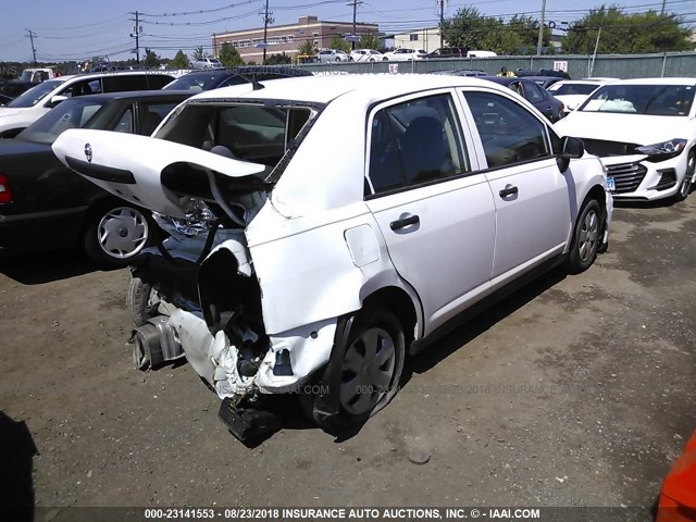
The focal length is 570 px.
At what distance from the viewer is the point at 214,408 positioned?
11.1ft

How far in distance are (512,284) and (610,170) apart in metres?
4.41

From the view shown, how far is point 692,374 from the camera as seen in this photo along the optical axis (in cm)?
367

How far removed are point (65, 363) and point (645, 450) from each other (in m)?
3.66

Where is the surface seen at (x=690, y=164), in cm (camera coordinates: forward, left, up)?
(808, -486, 137)

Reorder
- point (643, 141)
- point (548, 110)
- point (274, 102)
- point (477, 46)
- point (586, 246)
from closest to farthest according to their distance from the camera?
point (274, 102)
point (586, 246)
point (643, 141)
point (548, 110)
point (477, 46)

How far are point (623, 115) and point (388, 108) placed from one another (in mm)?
6710

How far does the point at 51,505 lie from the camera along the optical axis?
2.70 meters

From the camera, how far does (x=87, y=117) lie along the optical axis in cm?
616

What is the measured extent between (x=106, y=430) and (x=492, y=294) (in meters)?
2.60

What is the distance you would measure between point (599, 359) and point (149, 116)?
4.90 m

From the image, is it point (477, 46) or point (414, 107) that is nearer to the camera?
point (414, 107)

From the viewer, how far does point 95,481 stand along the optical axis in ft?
9.30

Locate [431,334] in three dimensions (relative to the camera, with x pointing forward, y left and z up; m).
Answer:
(3.51, -0.51, -0.45)

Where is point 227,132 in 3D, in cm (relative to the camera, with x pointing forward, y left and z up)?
(397, 84, 90)

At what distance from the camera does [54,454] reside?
3.04 metres

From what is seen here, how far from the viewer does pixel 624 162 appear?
24.7ft

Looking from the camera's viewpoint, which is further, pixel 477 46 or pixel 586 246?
pixel 477 46

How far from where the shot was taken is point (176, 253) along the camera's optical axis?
11.5 feet

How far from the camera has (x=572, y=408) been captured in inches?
131

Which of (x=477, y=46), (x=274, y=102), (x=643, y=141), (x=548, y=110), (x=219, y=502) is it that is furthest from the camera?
(x=477, y=46)

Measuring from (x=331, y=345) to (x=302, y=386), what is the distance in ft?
0.90

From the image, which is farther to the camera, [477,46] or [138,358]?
[477,46]
